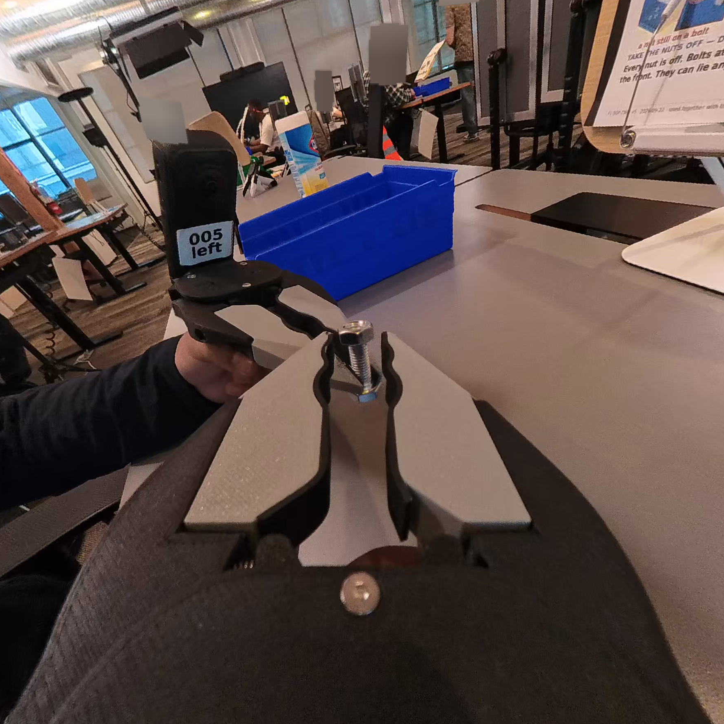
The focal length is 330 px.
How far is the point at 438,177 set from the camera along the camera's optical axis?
0.462 metres

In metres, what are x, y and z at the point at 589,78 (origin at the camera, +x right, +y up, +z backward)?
(0.207, 0.258, -0.306)

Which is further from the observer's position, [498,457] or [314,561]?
[314,561]

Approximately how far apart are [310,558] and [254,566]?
0.568 ft

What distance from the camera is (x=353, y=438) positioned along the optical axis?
0.887 ft

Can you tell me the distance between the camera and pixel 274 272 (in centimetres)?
24.4

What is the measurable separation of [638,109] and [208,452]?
394 millimetres

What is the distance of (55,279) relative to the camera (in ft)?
13.934

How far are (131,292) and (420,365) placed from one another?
4.522 m

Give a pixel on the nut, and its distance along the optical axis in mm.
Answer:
(367, 398), 173 mm

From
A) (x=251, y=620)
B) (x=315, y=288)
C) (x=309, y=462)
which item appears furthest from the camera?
(x=315, y=288)

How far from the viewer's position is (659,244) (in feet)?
1.161

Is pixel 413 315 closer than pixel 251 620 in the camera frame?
No

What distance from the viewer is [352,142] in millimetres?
4112

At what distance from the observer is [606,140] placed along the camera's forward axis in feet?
1.008

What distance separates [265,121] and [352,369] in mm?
4336

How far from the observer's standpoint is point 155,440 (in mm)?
314

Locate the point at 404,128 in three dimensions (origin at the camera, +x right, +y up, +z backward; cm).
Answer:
(50.5, 279.9, -401.7)
